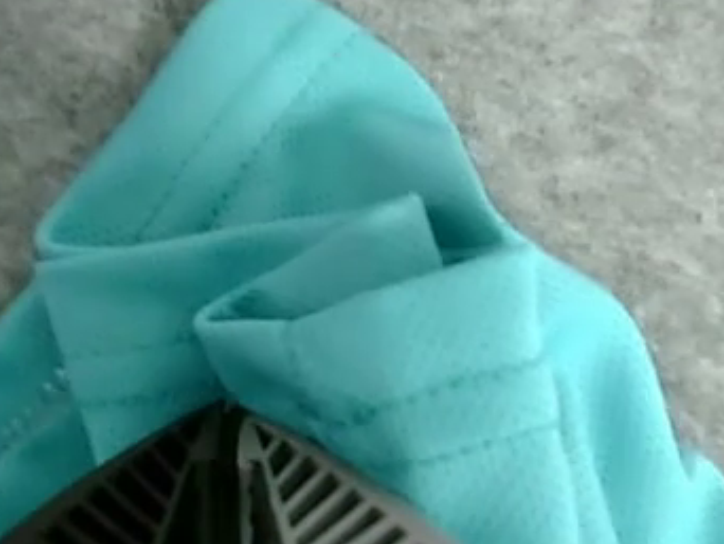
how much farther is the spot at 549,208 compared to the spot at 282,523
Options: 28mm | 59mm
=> 59mm
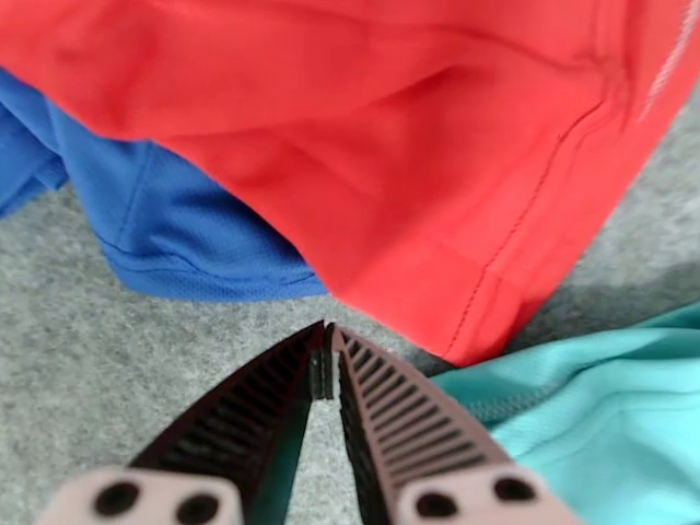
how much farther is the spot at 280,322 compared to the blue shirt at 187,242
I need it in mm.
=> 26mm
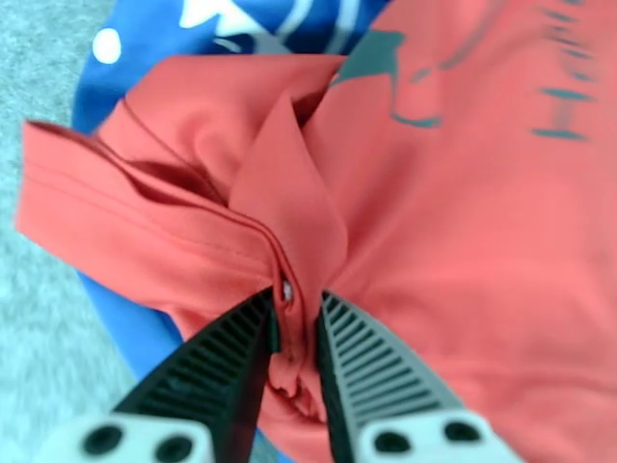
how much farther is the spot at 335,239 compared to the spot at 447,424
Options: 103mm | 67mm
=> 67mm
